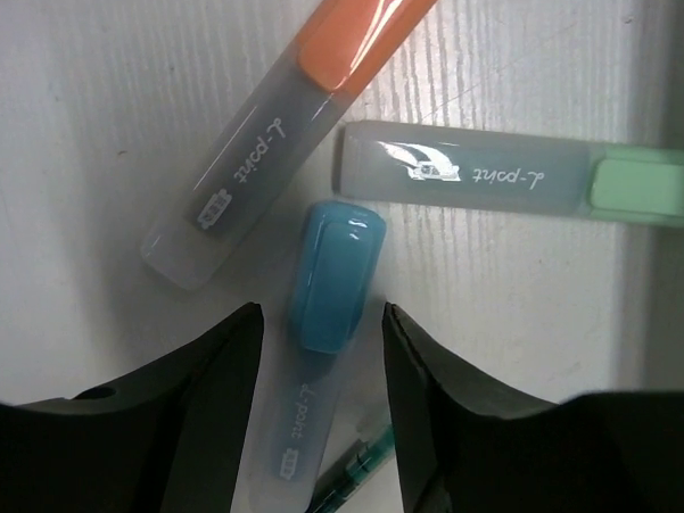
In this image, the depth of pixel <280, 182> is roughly one hundred thirty-eight millimetres.
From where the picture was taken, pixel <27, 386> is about one hundred fifty-eight millimetres away.
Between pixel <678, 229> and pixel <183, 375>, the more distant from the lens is pixel <678, 229>.
